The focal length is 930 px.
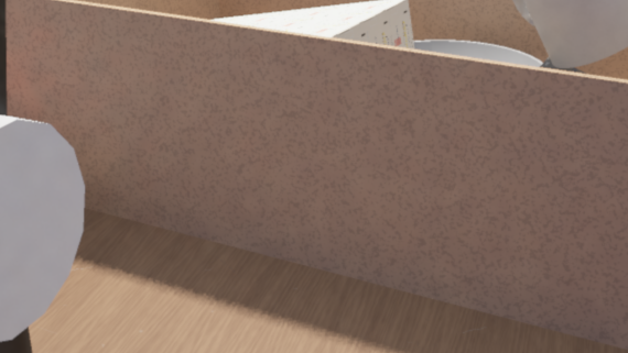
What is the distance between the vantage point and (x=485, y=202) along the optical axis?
57.3cm

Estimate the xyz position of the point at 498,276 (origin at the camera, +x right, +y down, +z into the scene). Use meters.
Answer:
(0.117, 0.064, 0.590)

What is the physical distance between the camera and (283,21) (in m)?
0.789

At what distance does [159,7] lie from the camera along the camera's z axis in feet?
3.231

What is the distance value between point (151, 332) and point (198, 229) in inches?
4.84

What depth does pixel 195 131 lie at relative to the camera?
660 millimetres

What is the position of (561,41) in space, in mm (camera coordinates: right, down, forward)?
(181, -99, 673)

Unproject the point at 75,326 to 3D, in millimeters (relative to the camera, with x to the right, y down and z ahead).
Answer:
(-152, 96, 597)

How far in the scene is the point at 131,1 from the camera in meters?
0.942

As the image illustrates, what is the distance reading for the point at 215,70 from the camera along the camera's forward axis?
2.070ft

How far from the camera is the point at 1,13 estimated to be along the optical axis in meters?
0.305

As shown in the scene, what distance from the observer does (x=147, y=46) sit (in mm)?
651

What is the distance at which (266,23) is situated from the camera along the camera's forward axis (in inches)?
31.26
